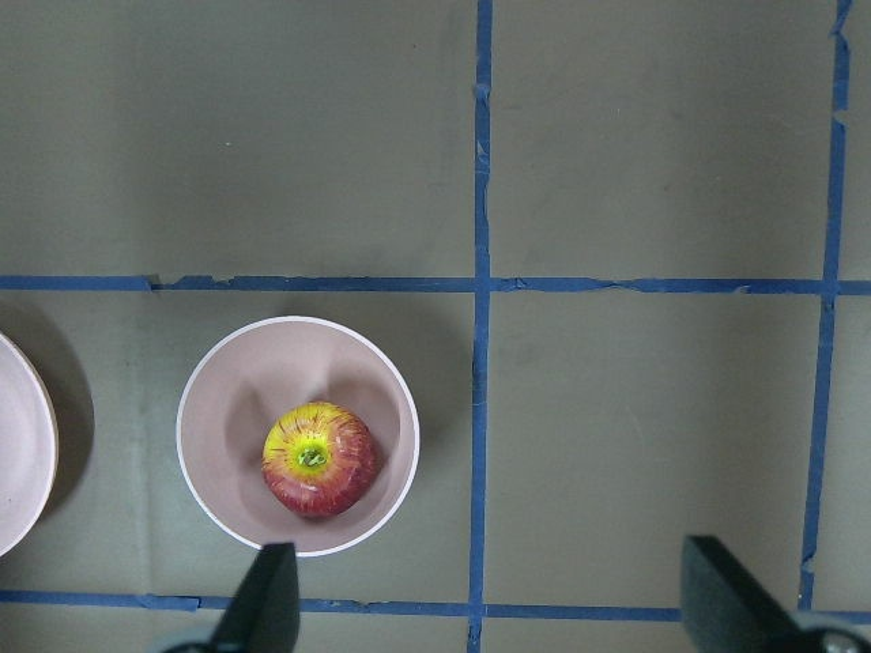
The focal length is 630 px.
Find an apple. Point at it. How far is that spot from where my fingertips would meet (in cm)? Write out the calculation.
Where the fingertips would meet: at (486, 558), depth: about 16.0 cm
Apple: at (319, 449), depth: about 38.9 cm
Forward = object depth - fingertip depth = 38.9 - 16.0 = 22.9 cm
Right of the fingertips: about -8.8 cm
Down from the fingertips: about 1.9 cm
Straight-line distance = sqrt(forward^2 + right^2 + down^2) = sqrt(22.9^2 + (-8.8)^2 + 1.9^2) = 24.6 cm
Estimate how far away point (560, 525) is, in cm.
45.4
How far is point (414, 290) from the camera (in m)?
0.441
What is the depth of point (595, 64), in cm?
42.0
